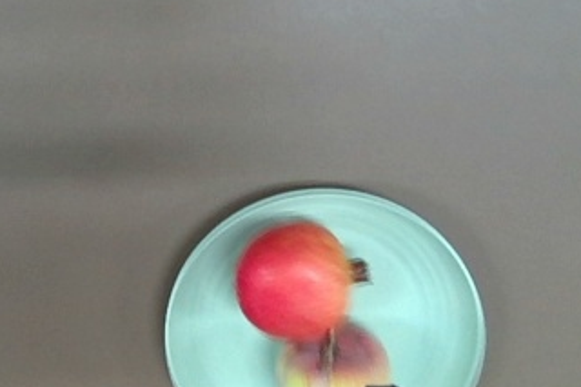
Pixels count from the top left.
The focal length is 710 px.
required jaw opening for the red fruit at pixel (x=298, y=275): 7.4 cm.
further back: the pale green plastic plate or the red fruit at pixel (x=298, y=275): The pale green plastic plate.
